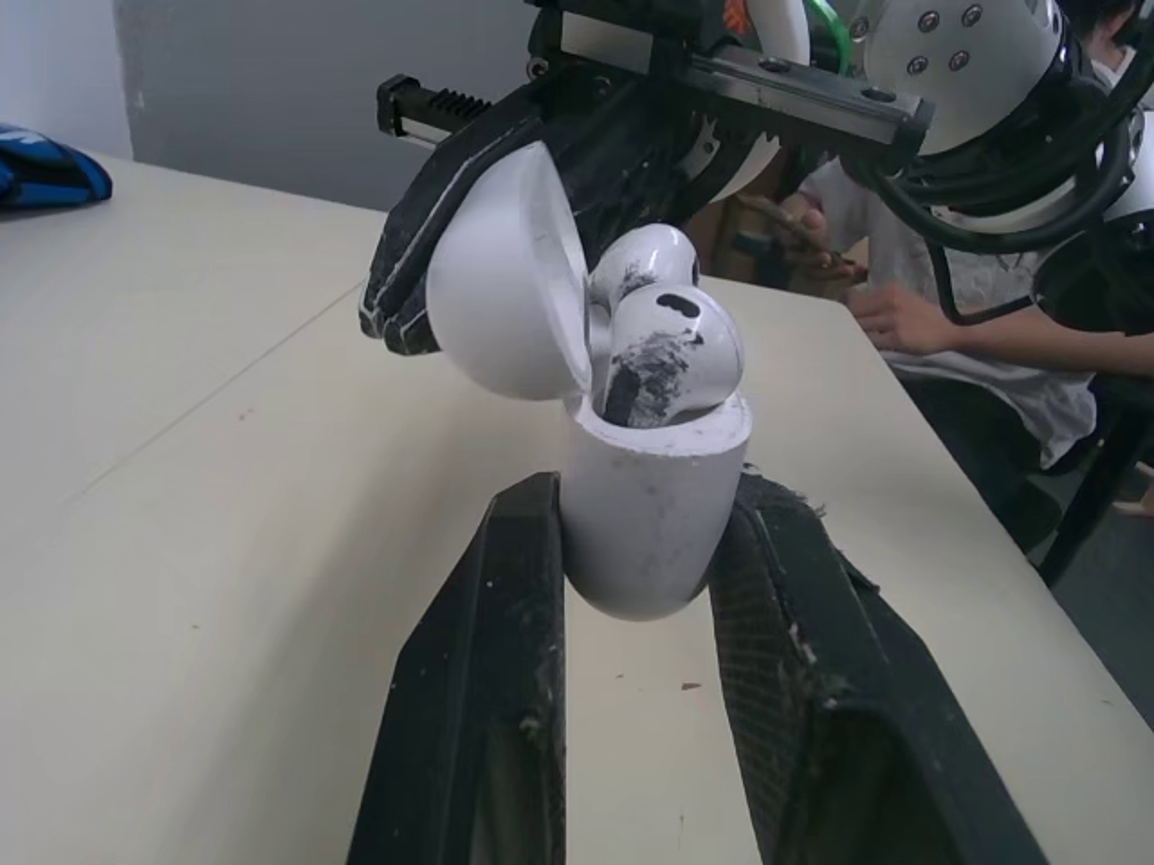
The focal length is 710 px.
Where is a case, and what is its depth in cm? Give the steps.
Location: (653, 505)
Edge pixels: (449, 225), (710, 557)
Size in the image = sqrt((710 - 449)**2 + (557 - 225)**2) = 422 px
Real size ~ 4.6 cm
Depth = focal length * real size / size in the image = 710 * 4.6 / 422 = 7.7 cm
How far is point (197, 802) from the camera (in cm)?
16.3
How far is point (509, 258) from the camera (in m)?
0.072
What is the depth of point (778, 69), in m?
0.134
